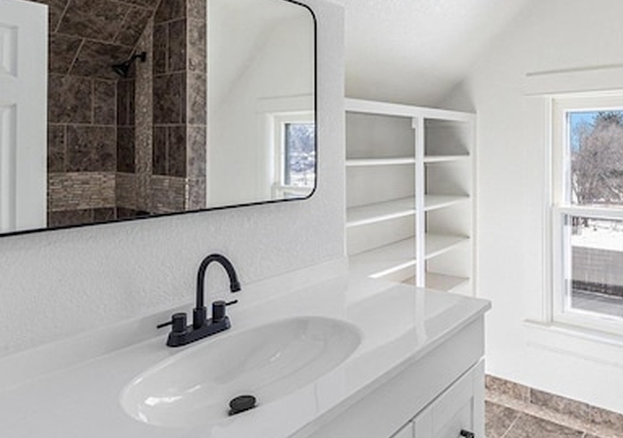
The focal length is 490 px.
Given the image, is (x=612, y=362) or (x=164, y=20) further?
(x=612, y=362)

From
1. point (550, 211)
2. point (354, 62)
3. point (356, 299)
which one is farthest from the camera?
point (550, 211)

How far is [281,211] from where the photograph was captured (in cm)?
159

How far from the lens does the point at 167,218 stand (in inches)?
51.5

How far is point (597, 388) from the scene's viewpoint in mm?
2365

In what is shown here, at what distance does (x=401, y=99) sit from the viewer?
2.57m

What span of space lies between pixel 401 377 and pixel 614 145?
1.92 m

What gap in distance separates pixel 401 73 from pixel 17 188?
176 cm

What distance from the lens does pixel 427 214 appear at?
9.54 ft

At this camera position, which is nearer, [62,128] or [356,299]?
[62,128]

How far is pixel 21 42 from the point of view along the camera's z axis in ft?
3.35

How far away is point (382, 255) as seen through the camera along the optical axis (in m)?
2.48

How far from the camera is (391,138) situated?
2654 mm

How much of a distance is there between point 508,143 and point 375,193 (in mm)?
779

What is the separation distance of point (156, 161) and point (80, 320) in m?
0.38

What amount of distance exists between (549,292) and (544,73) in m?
1.16

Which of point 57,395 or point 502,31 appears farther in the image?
point 502,31

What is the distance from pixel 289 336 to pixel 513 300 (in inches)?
68.1

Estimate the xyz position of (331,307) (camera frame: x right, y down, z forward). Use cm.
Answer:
(7, 24, 143)

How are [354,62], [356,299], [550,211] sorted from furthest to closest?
[550,211] → [354,62] → [356,299]

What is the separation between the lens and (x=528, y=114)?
242cm

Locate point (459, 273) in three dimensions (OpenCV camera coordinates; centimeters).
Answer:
(86, 31, 279)

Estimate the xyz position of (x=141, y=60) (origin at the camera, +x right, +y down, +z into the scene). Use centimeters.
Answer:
(-40, -38, 122)
